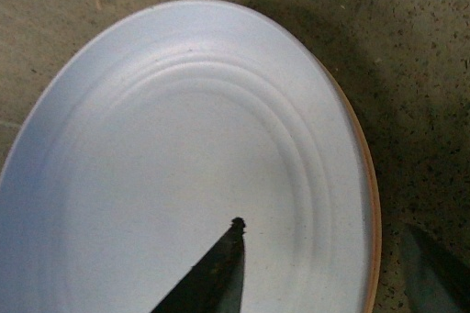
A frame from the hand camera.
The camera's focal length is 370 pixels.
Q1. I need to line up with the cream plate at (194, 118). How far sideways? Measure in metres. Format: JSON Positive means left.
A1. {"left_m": 0.057}

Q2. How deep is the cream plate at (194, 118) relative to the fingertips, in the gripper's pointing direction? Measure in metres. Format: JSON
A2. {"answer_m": 0.097}

